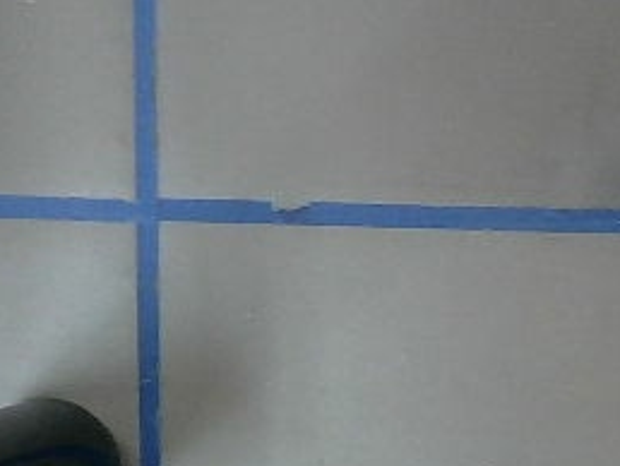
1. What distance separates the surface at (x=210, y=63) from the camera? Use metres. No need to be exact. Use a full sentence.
The surface at (x=210, y=63) is at a depth of 0.49 meters.
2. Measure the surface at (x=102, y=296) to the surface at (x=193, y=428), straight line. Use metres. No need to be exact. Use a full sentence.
The segment joining the surface at (x=102, y=296) and the surface at (x=193, y=428) has a length of 0.07 meters.
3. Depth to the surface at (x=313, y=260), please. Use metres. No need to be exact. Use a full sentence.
The z-distance from the camera to the surface at (x=313, y=260) is 0.48 meters.
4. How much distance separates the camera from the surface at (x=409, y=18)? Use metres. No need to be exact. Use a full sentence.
The surface at (x=409, y=18) appears at a camera distance of 0.47 meters.
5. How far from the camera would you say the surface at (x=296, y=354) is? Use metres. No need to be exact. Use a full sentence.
As far as I can tell, the surface at (x=296, y=354) is 0.49 meters from the camera.
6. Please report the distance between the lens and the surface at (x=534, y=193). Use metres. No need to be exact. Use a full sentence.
The distance between the lens and the surface at (x=534, y=193) is 0.46 meters.
